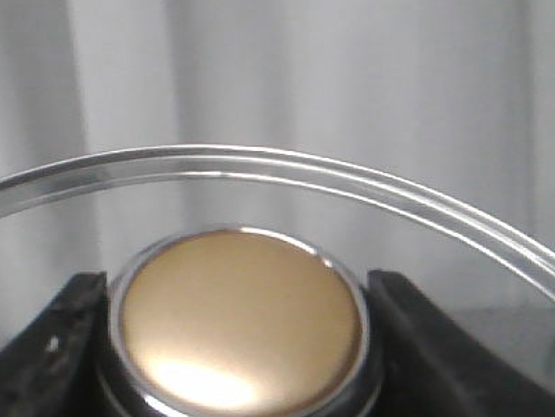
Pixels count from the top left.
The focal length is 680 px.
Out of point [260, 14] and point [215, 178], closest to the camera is point [215, 178].
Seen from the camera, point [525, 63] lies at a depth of 0.550 m.
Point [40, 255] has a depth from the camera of 0.584 m.
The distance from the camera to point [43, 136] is 0.539 m.
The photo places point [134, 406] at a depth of 0.072 m.
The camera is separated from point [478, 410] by 0.071 m.
